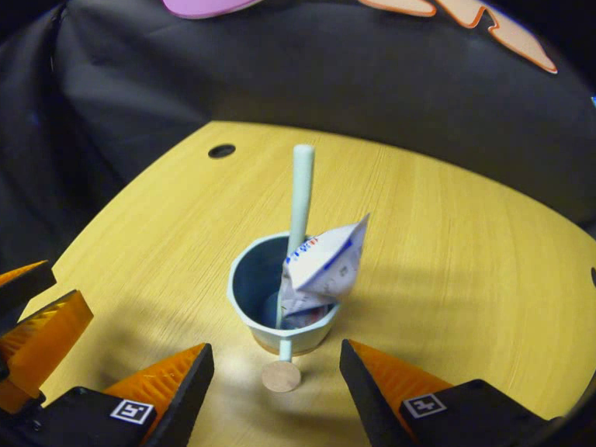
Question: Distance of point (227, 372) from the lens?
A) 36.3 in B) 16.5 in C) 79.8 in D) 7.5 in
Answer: D

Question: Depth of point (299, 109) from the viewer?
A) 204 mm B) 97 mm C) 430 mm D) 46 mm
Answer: C

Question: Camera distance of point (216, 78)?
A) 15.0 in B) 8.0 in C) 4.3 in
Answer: A

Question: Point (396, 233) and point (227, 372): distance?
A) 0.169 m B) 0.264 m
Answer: B

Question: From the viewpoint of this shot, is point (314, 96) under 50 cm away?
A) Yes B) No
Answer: A

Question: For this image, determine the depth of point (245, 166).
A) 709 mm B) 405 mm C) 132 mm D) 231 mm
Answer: B

